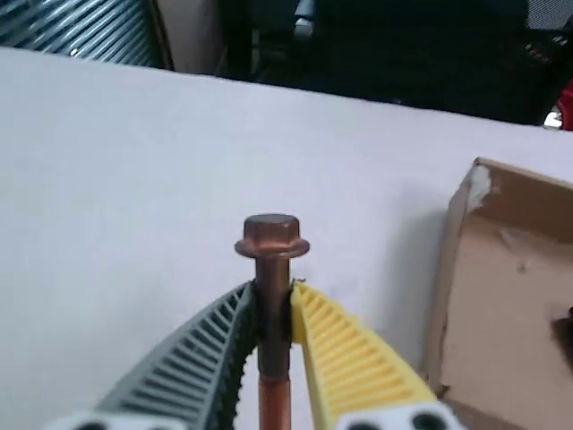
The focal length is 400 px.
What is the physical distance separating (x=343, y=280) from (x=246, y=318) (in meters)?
0.133

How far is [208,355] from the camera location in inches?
3.67

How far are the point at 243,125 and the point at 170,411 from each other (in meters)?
0.266

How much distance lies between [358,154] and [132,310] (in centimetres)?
19.3

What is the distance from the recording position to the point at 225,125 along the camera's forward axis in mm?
318

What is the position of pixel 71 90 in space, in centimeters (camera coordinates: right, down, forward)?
(-17.5, -10.1, 32.9)

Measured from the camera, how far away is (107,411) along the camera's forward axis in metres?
0.077

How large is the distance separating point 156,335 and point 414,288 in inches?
5.71

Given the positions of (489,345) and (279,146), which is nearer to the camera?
(489,345)

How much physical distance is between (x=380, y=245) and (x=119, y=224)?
0.161m

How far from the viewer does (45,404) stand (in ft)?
0.576

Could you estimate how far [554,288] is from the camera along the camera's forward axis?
23.2cm

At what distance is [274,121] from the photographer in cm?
32.7

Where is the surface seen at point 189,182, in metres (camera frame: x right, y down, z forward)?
(-0.067, -0.023, 0.275)

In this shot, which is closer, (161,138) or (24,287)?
(24,287)

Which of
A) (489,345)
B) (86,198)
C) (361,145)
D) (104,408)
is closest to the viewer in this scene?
(104,408)

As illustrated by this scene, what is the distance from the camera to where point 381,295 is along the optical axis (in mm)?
232

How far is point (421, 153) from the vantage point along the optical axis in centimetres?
31.9

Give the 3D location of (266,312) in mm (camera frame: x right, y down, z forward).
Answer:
(-6, 28, 118)

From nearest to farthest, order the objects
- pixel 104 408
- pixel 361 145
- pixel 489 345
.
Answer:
pixel 104 408 < pixel 489 345 < pixel 361 145

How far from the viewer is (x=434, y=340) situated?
20.1 centimetres

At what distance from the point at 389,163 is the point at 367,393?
242 mm

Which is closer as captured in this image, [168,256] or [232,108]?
[168,256]
